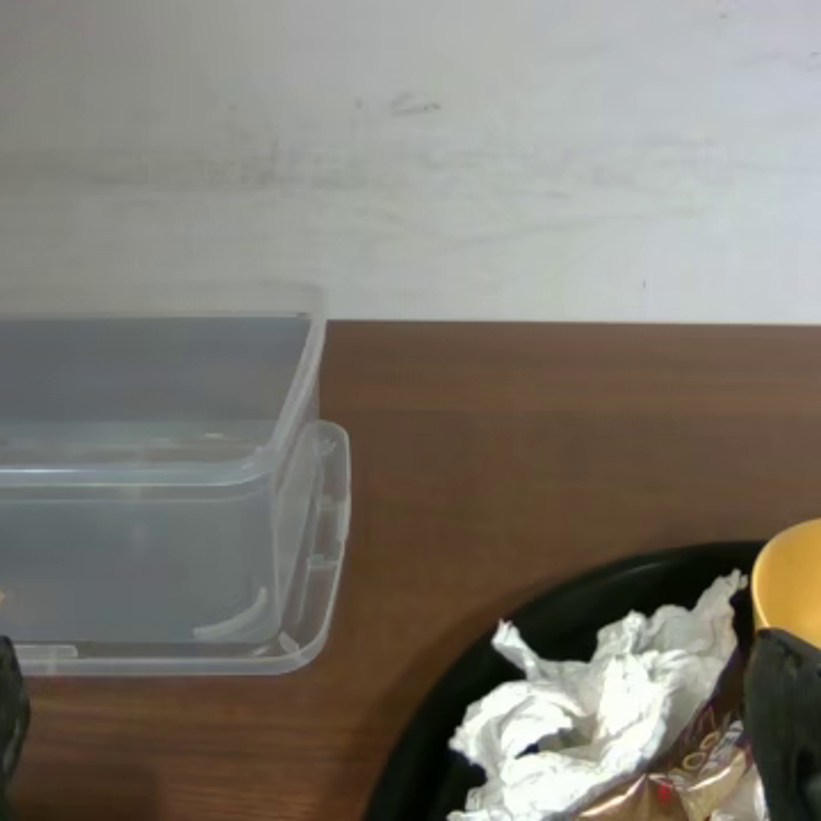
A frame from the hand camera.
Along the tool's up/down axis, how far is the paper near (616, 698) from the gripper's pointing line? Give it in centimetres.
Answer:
11.4 cm down.
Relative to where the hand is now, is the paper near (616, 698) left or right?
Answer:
Right.
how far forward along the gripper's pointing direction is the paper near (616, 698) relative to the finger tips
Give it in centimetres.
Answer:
Approx. 10.1 cm.
